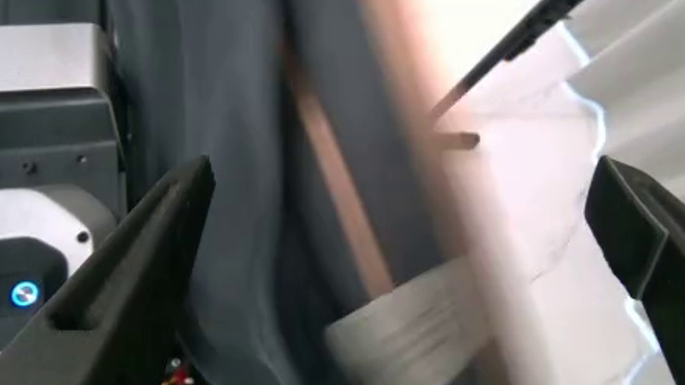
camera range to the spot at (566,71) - 1.42 m.
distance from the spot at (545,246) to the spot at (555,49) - 0.58 m.
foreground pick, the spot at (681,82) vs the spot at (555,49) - The spot at (681,82).
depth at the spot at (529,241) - 1.27 m.
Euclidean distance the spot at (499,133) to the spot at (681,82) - 0.44 m.
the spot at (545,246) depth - 1.27 m.
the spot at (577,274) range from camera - 1.27 m.
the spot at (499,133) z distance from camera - 1.32 m.
